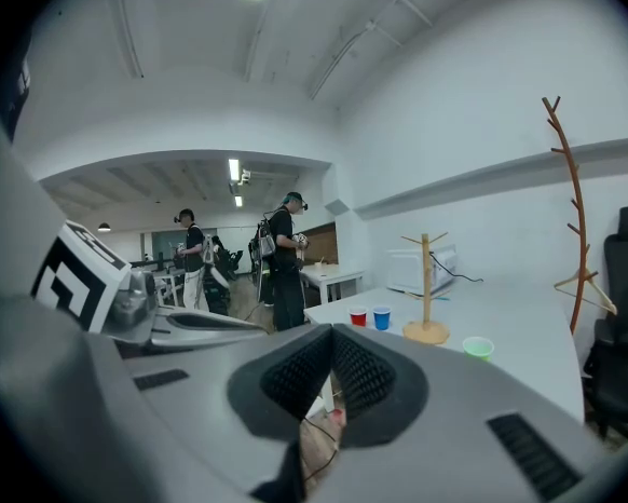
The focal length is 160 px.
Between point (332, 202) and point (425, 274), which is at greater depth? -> point (332, 202)
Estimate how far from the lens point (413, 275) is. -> ~78 centimetres
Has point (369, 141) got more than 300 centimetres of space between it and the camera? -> no
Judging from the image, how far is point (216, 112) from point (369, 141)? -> ~177 centimetres
